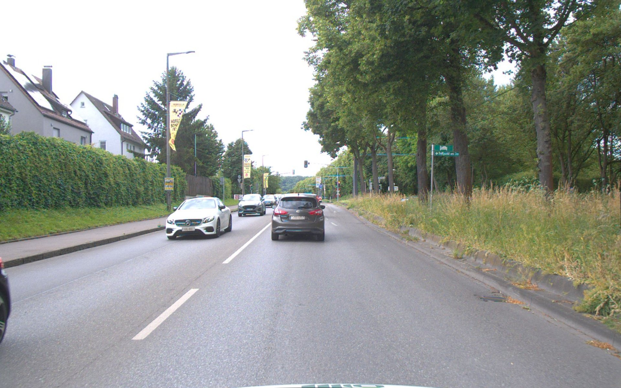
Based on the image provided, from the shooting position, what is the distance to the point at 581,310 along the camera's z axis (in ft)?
21.1

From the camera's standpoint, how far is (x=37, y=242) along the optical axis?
55.3 ft

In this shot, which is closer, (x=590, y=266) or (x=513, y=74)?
(x=590, y=266)

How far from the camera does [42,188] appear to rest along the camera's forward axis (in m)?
22.5

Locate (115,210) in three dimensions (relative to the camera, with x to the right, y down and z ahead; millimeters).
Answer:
(-11445, 1058, 29882)

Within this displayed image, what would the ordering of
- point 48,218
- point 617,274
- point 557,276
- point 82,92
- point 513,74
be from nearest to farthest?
1. point 617,274
2. point 557,276
3. point 513,74
4. point 48,218
5. point 82,92

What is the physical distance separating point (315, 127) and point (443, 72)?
2621cm

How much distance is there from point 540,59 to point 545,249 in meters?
5.90

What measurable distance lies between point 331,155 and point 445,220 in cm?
3883

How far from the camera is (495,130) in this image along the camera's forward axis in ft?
167

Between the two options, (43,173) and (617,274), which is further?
(43,173)

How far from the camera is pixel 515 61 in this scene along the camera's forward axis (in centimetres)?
1341

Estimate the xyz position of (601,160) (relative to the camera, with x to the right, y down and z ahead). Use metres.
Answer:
(19.34, -1.97, 35.39)

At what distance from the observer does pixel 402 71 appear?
18337 millimetres

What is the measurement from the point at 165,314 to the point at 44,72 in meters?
54.0

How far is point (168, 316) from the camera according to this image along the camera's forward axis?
6523 millimetres

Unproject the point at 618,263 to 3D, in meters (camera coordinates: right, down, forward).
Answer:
(4.02, 0.92, 6.94)

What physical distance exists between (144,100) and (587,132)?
44.4 metres

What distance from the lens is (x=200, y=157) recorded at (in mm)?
60366

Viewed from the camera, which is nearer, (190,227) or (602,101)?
(190,227)

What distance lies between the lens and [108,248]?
16429 mm

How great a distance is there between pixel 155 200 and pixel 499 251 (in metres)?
32.1

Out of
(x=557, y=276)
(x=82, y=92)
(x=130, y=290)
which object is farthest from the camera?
(x=82, y=92)
